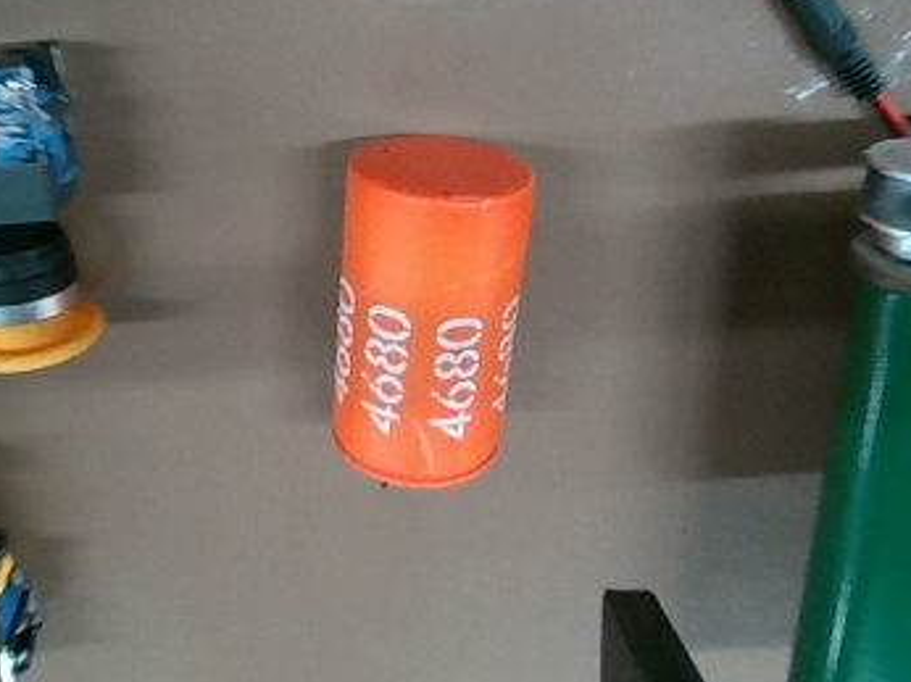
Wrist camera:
If the gripper travels 0.2 m the way it's pointing, do its fingertips pass the point level with the orange cylinder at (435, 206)? True or false?
=> true
In this photo, is the gripper on the left or the right side of the orange cylinder?
=> left
